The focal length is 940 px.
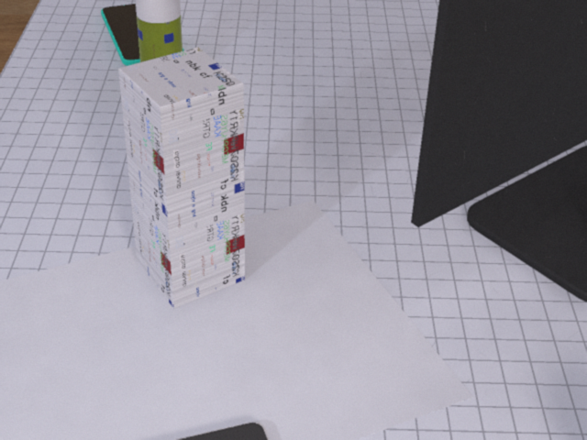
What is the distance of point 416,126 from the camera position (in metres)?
1.048

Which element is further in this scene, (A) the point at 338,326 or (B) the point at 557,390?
(A) the point at 338,326

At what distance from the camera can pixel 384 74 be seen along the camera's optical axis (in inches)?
44.89

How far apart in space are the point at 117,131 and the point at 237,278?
0.284m

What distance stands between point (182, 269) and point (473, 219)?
29.1 cm

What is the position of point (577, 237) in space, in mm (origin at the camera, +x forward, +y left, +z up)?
(877, -264, -17)

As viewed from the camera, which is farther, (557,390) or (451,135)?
(557,390)

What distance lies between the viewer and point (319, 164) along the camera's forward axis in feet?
3.220

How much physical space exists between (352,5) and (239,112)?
61.9 cm

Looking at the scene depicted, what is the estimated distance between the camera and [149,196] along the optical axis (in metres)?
0.759

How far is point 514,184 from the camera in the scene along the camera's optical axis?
0.944 meters

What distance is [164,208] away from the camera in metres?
0.739

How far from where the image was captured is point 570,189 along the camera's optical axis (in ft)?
3.084

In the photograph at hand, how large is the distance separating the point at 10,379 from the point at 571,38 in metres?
0.504

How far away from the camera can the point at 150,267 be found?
0.815 meters

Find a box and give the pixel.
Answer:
(185, 172)

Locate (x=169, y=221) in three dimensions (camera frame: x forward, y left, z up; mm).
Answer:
(743, 98, -1)

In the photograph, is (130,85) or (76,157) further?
(76,157)
